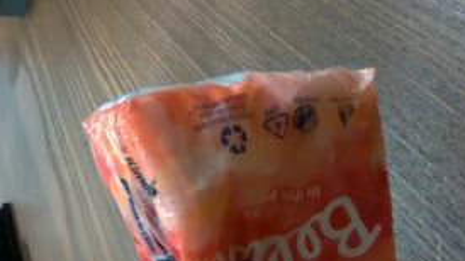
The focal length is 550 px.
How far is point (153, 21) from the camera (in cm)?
28.1
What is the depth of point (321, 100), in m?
0.09
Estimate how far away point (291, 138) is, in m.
0.09
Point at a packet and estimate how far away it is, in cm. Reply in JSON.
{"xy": [240, 156], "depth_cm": 8.8}
